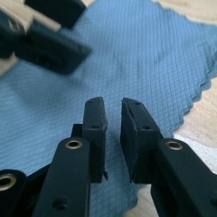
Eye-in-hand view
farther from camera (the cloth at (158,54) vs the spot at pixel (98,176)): the cloth at (158,54)
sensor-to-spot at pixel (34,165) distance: 0.111 m
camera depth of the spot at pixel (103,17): 0.177 m
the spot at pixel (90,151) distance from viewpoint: 0.076 m
